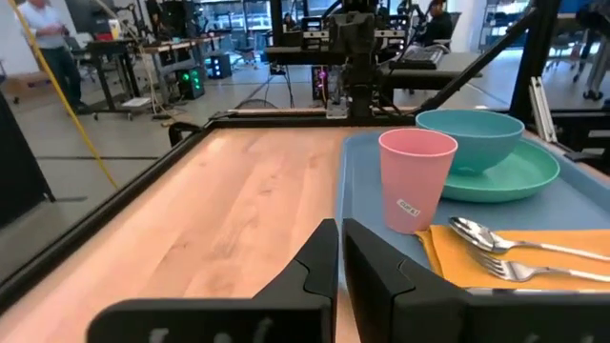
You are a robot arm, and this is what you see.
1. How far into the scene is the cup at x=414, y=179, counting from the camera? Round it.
Approx. 32 centimeters
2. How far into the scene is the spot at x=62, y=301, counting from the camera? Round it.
Approx. 30 centimeters
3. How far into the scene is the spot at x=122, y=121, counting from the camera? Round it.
Approx. 366 centimeters
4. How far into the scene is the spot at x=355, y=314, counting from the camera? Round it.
Approx. 9 centimeters
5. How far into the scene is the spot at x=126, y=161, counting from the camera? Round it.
Approx. 258 centimeters
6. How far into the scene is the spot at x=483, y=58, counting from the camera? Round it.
Approx. 66 centimeters
